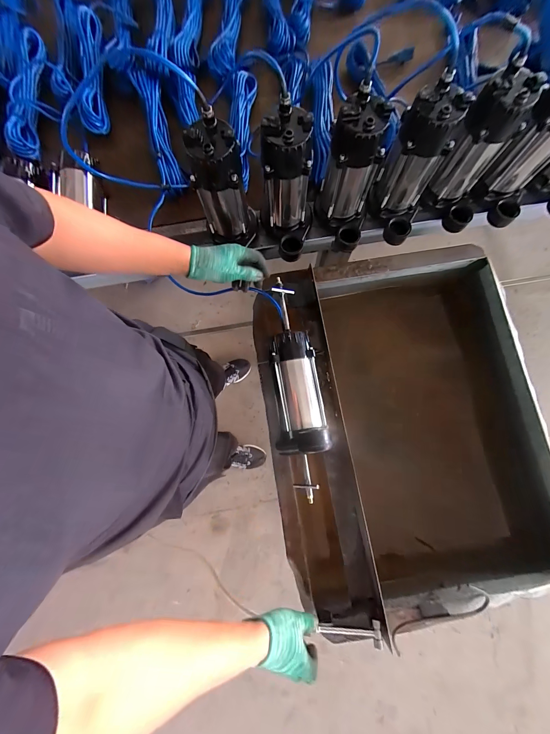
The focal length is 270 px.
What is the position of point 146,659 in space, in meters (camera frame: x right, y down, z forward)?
(-0.148, 0.337, 0.314)

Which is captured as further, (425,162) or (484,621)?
(484,621)

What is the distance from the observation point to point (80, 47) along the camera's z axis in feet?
2.509

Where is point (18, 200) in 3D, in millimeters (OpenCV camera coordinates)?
(-290, -188, 309)

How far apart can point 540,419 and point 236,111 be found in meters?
1.091

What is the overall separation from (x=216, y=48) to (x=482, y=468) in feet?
4.411

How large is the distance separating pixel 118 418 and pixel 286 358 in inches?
12.37

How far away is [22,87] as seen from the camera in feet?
2.433

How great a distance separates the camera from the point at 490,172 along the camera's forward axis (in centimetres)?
63.9

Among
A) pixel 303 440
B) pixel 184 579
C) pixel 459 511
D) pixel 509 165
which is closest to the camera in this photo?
pixel 303 440

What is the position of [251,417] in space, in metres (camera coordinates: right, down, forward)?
(-0.118, 0.261, 1.402)

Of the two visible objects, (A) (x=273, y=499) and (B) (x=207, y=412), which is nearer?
(B) (x=207, y=412)

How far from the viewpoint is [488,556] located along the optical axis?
0.644m

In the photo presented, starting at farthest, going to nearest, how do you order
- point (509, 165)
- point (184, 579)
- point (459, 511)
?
point (184, 579), point (459, 511), point (509, 165)

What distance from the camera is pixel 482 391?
0.738 metres

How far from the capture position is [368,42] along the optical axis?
2.184 ft

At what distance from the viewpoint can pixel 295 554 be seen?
0.558 meters

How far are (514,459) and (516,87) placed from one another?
763mm

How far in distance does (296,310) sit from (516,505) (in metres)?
0.715

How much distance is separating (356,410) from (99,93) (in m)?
1.129

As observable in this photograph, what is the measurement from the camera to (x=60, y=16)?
0.793 metres

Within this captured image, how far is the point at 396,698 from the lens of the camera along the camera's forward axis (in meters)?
1.121

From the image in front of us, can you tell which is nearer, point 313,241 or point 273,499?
point 313,241
